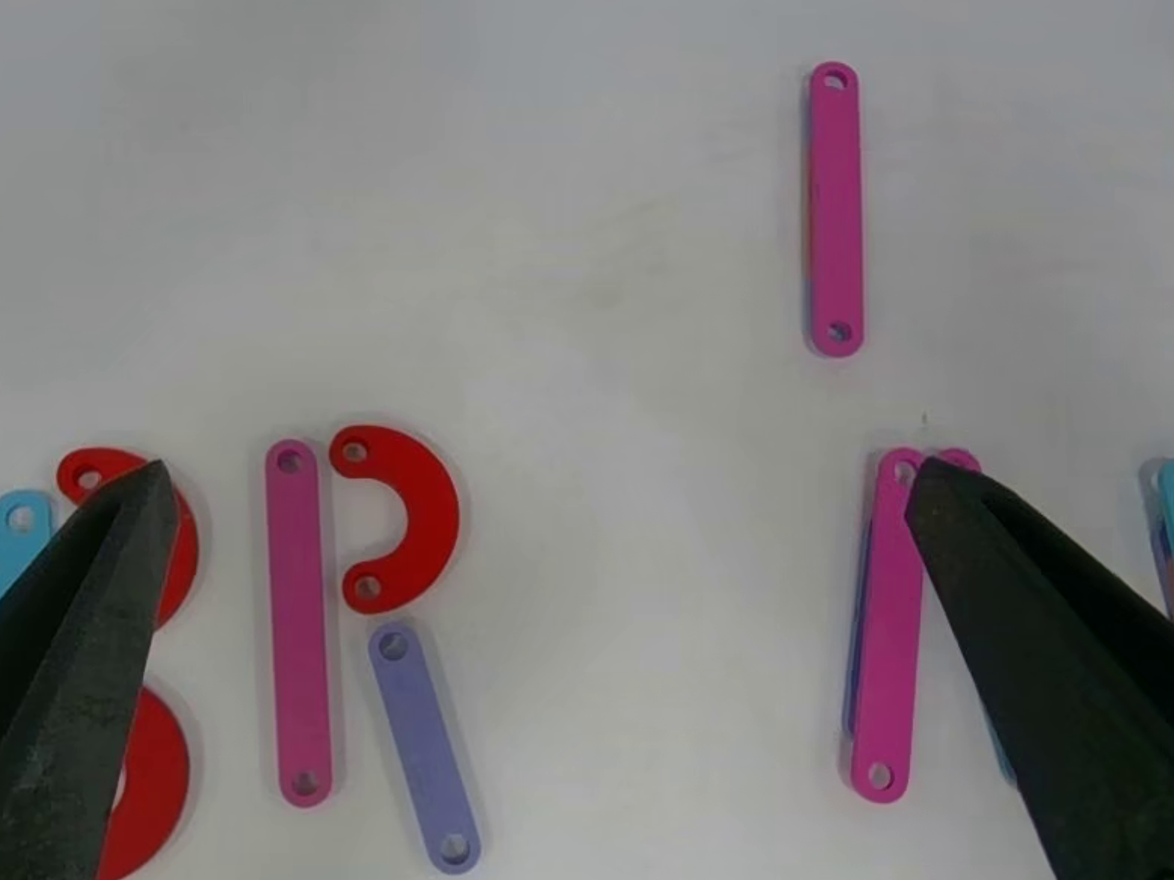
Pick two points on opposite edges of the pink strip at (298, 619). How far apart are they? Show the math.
Actual span ≈ 13.0 cm
Endpoints: (291, 439), (306, 806)
Span in pixels = √((306 - 291)² + (806 - 439)²) = 367 px
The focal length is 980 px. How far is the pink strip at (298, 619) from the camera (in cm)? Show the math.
Depth = focal length · actual span / span in pixels = 980 · 13.0 / 367 = 34.7 cm
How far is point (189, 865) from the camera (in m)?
0.324
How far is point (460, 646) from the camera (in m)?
0.348
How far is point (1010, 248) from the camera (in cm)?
40.2
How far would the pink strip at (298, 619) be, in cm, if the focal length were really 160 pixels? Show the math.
Depth = focal length · actual span / span in pixels = 160 · 13.0 / 367 = 5.7 cm
